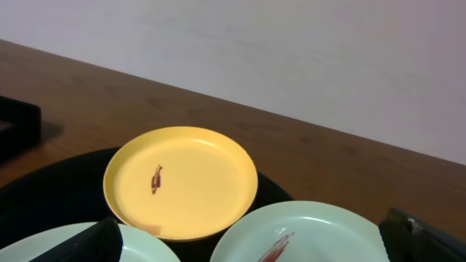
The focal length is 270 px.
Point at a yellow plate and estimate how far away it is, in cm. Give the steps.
Position in the image: (181, 179)
Edges: (103, 183), (257, 183)
Apparent size = 257 - 103 = 154 px
True size ≈ 18.2 cm
Distance = focal length · true size / apparent size = 270 · 18.2 / 154 = 31.9 cm
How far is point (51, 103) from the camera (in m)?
0.490
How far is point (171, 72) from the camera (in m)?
0.648
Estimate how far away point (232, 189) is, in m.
0.344
